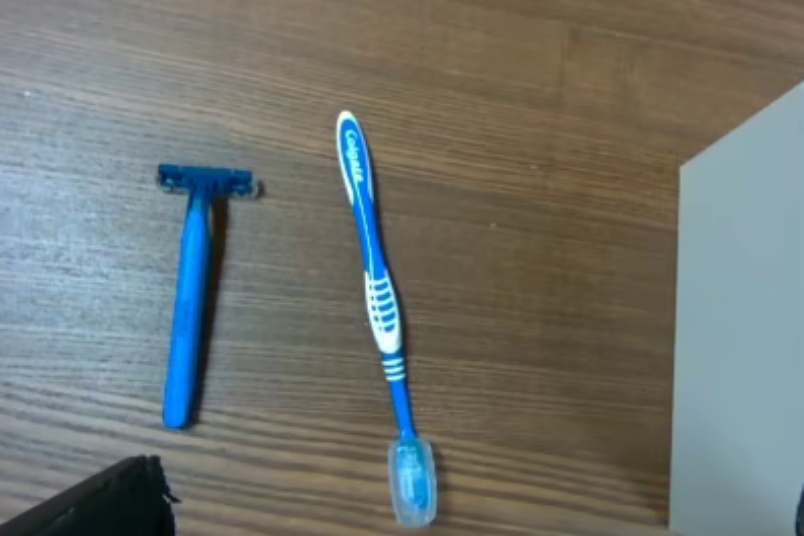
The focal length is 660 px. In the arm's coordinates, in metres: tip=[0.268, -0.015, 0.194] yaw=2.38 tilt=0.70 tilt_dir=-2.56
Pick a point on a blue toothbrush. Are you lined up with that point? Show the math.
Blue toothbrush: pixel (411, 457)
Where the gripper would land if it went straight down: (395, 435)
Gap right in the image ≈ 0.006 m
Gap up in the image ≈ -0.008 m
Image right, in the arm's axes = (cos(yaw), sin(yaw)) = (cos(2.38), sin(2.38)) = (-0.724, 0.690)
Image up, in the arm's axes = (-sin(yaw), cos(yaw)) = (-0.690, -0.724)
Move = gap right * image right + gap up * image up = 0.006 * (-0.724, 0.690) + (-0.008) * (-0.690, -0.724) = (0.001, 0.010) m
Target = tip + move = (0.268, -0.015) + (0.001, 0.010) = (0.269, -0.005) m
Distance to move = sqrt(0.001^2 + 0.010^2) = 0.010 m
Lined up (within 0.02 m)? 0.010 < 0.02, so yes
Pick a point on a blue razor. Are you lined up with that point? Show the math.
Blue razor: pixel (208, 183)
Where the gripper would land if it went straight down: (395, 435)
Gap right in the image ≈ -0.087 m
Gap up in the image ≈ 0.107 m
Image right, in the arm's axes = (cos(yaw), sin(yaw)) = (cos(2.38), sin(2.38)) = (-0.724, 0.690)
Image up, in the arm's axes = (-sin(yaw), cos(yaw)) = (-0.690, -0.724)
Move = gap right * image right + gap up * image up = -0.087 * (-0.724, 0.690) + 0.107 * (-0.690, -0.724) = (-0.011, -0.137) m
Target = tip + move = (0.268, -0.015) + (-0.011, -0.137) = (0.257, -0.152) m
Distance to move = sqrt((-0.011)^2 + (-0.137)^2) = 0.137 m
Lined up (within 0.02 m)? 0.137 >= 0.02, so no
